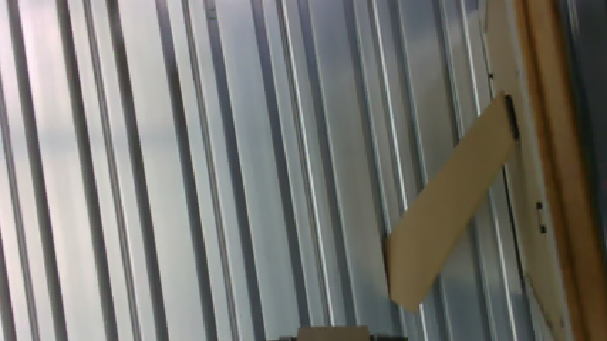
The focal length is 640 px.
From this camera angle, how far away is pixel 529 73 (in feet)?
0.787

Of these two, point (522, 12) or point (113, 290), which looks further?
point (113, 290)

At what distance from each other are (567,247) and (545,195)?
21 mm

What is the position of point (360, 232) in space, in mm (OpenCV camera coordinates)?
(50, 54, 560)

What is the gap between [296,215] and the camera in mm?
557

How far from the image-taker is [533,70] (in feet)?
0.787

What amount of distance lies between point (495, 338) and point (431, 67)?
9.76 inches

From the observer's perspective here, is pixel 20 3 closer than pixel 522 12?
No

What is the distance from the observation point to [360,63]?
56.3cm

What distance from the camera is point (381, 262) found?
1.833 feet

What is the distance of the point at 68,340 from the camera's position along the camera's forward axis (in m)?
0.546

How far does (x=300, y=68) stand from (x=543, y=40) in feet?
1.114

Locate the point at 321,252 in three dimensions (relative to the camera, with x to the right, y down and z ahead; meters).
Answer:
(0.016, 0.071, 0.557)

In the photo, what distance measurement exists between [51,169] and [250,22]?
20.7cm

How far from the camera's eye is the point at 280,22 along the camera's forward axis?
1.841ft

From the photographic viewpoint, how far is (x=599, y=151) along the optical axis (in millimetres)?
574

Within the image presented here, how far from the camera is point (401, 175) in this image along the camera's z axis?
0.562m

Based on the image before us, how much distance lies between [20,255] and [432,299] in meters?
0.349

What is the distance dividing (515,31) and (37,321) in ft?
1.510

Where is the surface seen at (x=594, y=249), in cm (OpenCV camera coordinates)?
(10.9, 2.9, 23.4)
